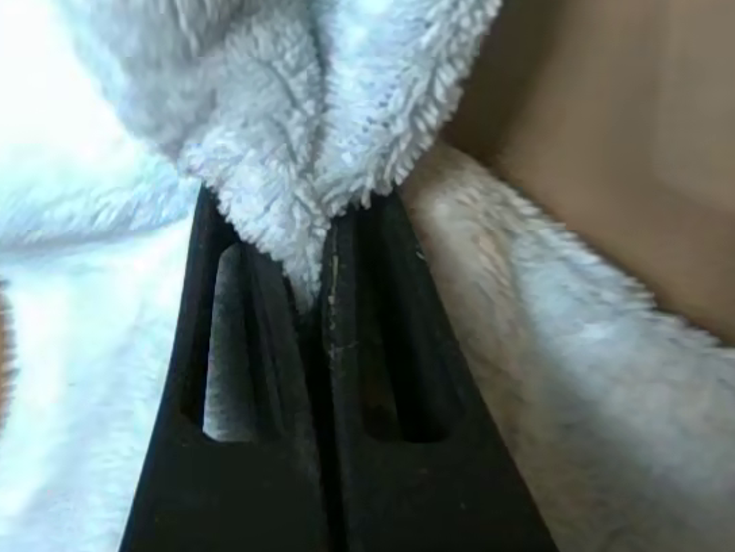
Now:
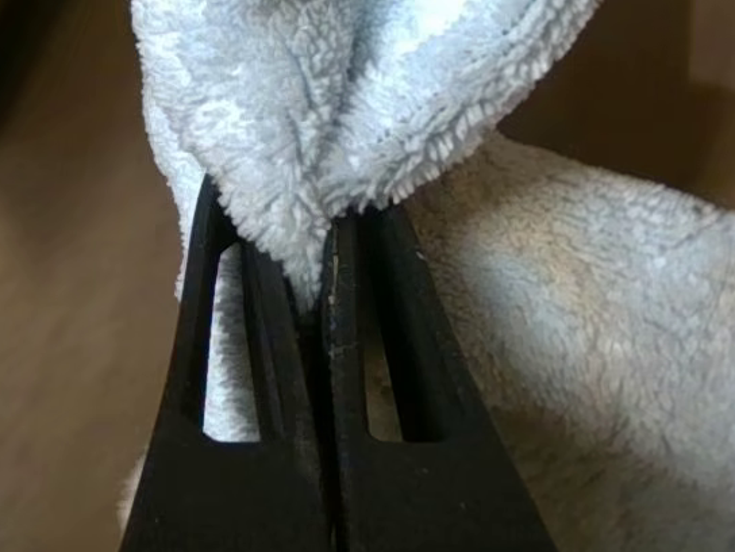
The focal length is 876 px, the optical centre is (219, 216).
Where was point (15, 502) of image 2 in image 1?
out of view
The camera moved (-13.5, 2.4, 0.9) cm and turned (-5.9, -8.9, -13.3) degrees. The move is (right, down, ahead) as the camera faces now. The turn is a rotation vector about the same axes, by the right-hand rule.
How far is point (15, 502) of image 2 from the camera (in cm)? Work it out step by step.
Same point in image 1: out of view, so can't triangulate
Depth: about 37.0 cm
